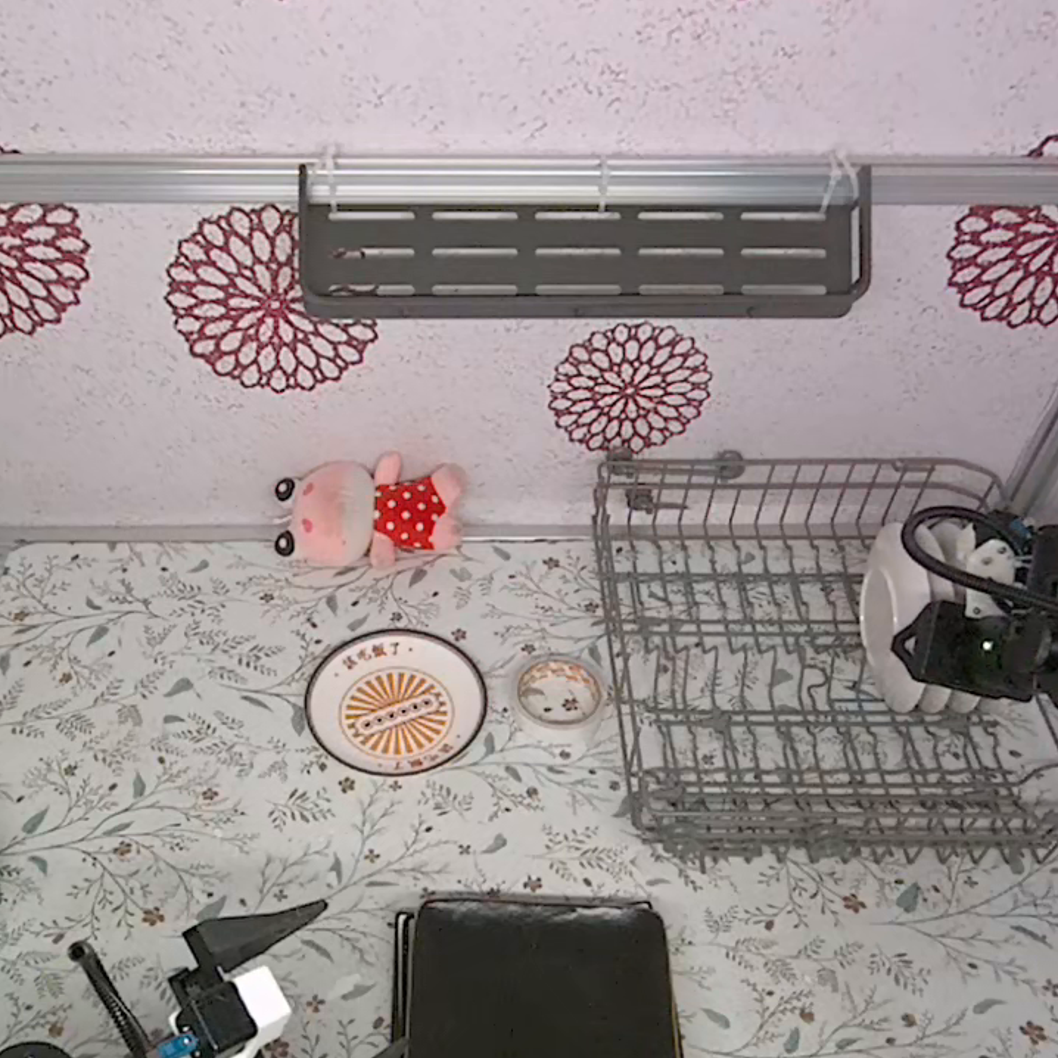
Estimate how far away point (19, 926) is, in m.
0.941
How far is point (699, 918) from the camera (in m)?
0.943
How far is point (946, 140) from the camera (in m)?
0.943
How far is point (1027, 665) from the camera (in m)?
0.732
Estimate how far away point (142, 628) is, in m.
1.151
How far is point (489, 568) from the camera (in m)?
1.213
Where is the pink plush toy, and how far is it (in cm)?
(333, 515), 116.2 cm
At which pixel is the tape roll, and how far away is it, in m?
(556, 690), 1.099 m
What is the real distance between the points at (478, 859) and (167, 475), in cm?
56.3
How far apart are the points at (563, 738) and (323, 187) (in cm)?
54.4
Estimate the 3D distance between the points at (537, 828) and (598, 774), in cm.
8.4
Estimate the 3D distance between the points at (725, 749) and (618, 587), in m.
0.224
